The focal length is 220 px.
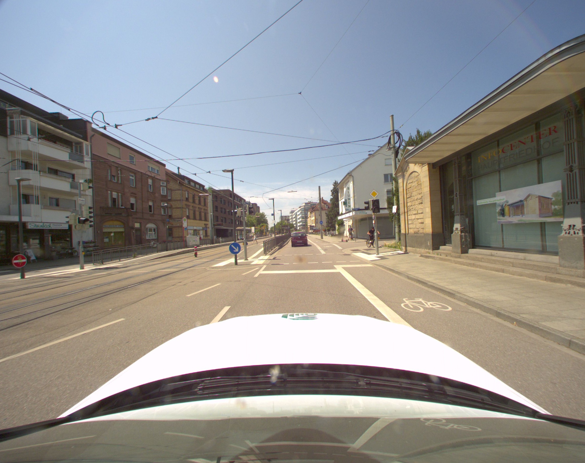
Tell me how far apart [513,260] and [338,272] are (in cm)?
495

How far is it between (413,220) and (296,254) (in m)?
7.29

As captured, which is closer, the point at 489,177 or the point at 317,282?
the point at 317,282

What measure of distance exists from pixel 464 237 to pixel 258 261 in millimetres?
9011

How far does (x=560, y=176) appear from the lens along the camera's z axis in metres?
5.10

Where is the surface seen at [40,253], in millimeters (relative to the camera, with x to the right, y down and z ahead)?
(-23049, 2096, 19693)

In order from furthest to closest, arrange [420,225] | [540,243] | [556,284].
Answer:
1. [420,225]
2. [540,243]
3. [556,284]

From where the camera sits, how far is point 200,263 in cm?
1305

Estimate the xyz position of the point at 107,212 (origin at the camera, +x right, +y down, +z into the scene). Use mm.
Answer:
(-22692, -2070, 26285)

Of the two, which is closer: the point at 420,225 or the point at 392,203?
the point at 420,225

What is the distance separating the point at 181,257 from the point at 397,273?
54.3 feet

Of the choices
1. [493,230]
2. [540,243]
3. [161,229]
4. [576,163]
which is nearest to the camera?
[576,163]

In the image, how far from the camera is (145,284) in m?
7.55

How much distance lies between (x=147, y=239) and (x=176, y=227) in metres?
10.9

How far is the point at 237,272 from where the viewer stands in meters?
8.75

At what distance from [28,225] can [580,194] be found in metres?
30.4

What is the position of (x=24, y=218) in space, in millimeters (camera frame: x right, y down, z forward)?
(-21253, -878, 17114)

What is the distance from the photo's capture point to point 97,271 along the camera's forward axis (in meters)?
11.8

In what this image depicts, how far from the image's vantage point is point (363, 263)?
10.1 metres

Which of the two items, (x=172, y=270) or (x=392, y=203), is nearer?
(x=172, y=270)

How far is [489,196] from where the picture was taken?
760cm

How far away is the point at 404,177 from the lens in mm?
11999

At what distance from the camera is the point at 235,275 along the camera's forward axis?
8.08m
